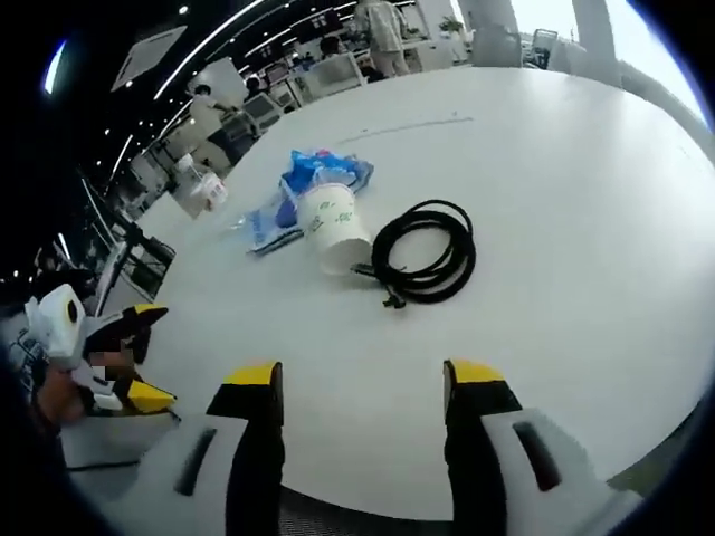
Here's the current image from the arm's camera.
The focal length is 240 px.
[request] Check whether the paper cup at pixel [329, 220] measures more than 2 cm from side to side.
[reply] yes
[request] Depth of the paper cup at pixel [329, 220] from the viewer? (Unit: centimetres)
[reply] 22 cm
